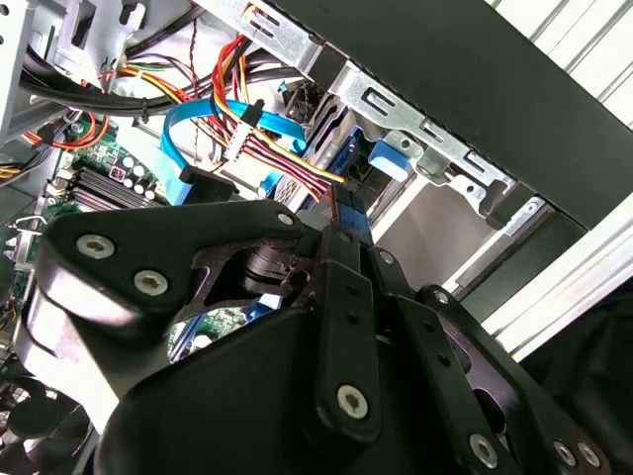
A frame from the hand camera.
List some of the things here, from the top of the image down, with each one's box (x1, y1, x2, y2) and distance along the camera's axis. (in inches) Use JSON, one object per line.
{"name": "black cable", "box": [126, 6, 206, 58], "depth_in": 10.2}
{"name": "black cable", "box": [23, 45, 85, 93], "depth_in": 7.0}
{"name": "black cable", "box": [247, 48, 282, 67], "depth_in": 8.6}
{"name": "black cable", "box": [21, 67, 301, 117], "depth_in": 9.1}
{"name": "blue ribbon cable", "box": [146, 99, 306, 205], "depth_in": 4.6}
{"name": "green circuit board", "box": [59, 122, 166, 198], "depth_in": 11.9}
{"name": "green circuit board", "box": [11, 271, 30, 305], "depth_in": 14.6}
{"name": "green circuit board", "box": [199, 308, 246, 340], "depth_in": 15.6}
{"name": "black cooling fan", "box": [0, 362, 90, 475], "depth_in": 12.5}

